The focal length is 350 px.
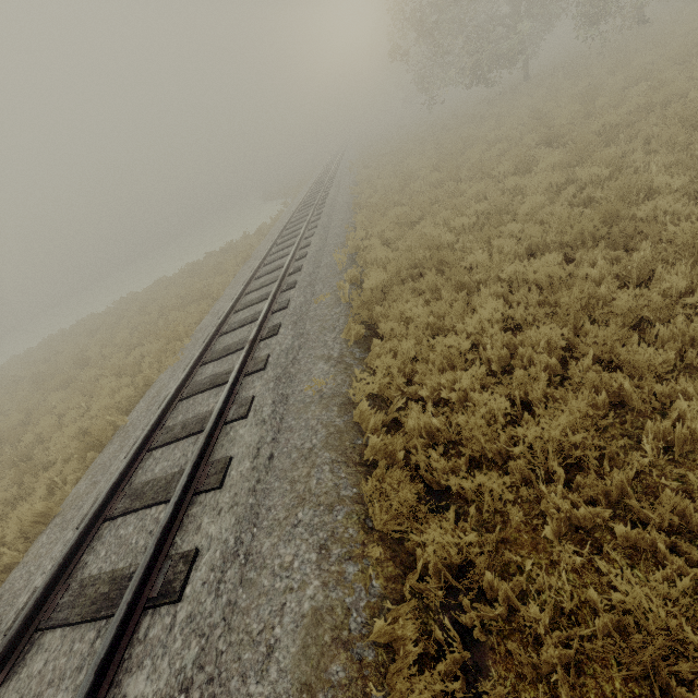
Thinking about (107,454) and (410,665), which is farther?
(107,454)

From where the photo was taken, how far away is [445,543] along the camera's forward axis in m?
2.97

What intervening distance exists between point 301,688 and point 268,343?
556cm

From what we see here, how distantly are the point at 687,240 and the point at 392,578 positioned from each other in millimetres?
5579

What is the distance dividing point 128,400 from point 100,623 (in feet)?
22.0

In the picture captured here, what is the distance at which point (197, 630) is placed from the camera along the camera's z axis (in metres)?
3.08

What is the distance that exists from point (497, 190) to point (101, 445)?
1168cm

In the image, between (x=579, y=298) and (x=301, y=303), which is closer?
(x=579, y=298)

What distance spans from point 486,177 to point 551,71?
1576cm

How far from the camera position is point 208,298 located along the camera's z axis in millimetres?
14422

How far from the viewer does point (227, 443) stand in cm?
509

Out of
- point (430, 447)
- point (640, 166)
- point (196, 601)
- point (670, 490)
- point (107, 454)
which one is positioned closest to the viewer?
point (670, 490)

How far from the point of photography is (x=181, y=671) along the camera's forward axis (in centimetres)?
286

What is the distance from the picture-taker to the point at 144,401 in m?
8.15

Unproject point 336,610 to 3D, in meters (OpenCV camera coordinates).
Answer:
(-0.11, 2.20, 2.94)

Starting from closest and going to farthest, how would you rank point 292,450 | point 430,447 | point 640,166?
point 430,447 → point 292,450 → point 640,166

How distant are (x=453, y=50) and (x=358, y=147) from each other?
682 inches

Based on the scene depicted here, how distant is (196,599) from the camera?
3.31m

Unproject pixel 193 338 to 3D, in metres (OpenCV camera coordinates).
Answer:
(-4.60, -0.31, 10.33)

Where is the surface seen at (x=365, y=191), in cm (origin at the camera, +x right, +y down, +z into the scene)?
(78, -731, 1619)

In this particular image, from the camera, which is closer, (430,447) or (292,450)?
(430,447)
